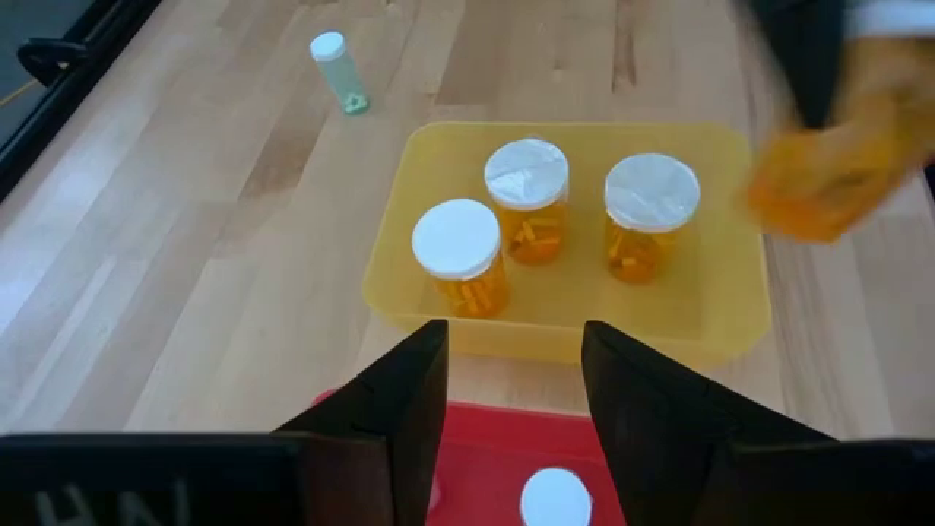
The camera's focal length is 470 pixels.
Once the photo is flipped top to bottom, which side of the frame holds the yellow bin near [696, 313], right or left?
right
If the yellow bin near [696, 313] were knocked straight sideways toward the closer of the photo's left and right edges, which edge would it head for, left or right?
right
